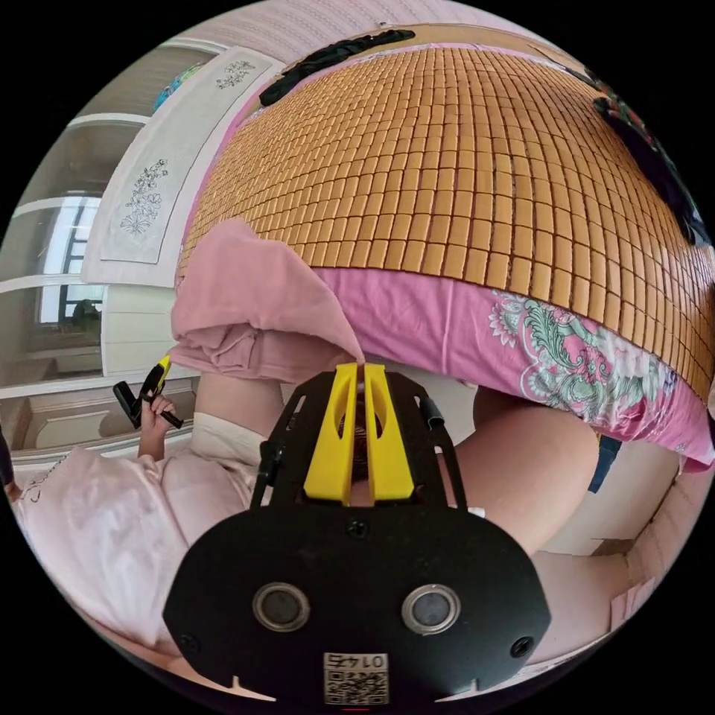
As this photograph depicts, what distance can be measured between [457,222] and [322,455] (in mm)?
311

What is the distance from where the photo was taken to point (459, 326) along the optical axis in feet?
0.797

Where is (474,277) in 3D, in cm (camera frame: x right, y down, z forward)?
(15.0, -10.8, 22.3)

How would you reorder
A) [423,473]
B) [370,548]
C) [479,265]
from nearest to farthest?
1. [370,548]
2. [423,473]
3. [479,265]

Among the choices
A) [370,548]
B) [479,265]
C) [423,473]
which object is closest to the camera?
[370,548]

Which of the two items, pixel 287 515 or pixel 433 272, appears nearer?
pixel 287 515

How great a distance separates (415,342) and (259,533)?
0.262 m

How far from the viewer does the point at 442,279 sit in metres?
0.242

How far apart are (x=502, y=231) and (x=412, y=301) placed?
0.522 feet

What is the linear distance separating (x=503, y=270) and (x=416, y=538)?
283 millimetres

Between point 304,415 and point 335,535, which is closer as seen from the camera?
point 335,535

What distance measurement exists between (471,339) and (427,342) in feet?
0.185

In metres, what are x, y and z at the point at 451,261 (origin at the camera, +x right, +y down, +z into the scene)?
(0.125, -0.133, 0.233)

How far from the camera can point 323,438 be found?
76mm

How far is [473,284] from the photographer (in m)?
0.226

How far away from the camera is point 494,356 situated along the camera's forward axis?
0.747 feet

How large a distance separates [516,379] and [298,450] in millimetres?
272

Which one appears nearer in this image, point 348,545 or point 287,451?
point 348,545

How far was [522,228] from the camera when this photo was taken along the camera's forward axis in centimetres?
18.1

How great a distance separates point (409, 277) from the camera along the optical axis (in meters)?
0.260

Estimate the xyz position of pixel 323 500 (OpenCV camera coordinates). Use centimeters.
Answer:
(-1.0, 4.3, 5.7)

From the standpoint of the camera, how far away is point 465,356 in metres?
0.248

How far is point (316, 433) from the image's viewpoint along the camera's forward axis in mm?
78
